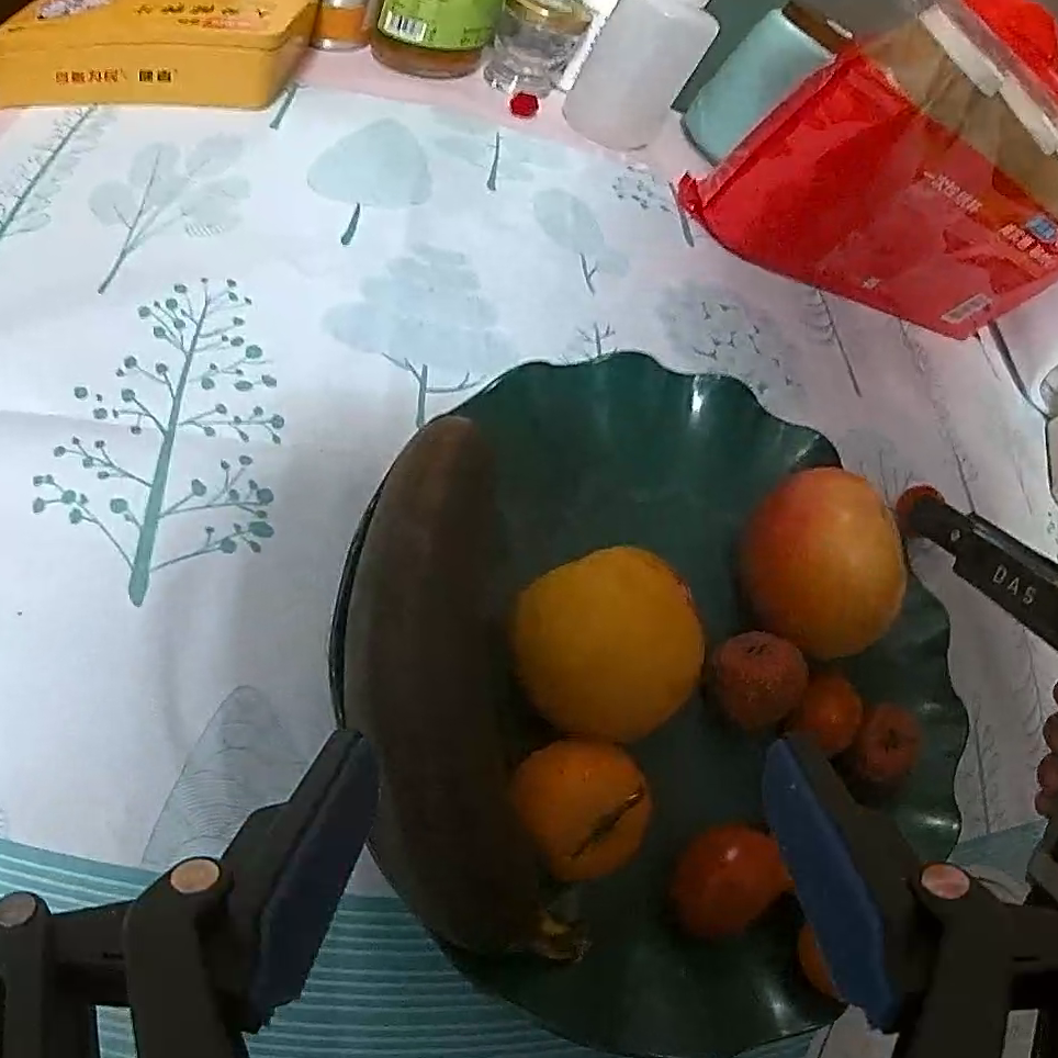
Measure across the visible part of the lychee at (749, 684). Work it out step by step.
True span: about 3.1 cm
Opposite edges: (718, 706), (799, 651)
Span in pixels = sqrt((799 - 718)^2 + (706 - 651)^2) = 98 px
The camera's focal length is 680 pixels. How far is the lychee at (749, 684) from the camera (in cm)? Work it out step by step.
Depth = focal length * true span / span in pixels = 680 * 3.1 / 98 = 21.5 cm
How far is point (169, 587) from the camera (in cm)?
17.2
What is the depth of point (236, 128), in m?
0.253
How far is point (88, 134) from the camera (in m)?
0.219
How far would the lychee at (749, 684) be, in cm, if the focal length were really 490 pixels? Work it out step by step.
Depth = focal length * true span / span in pixels = 490 * 3.1 / 98 = 15.5 cm
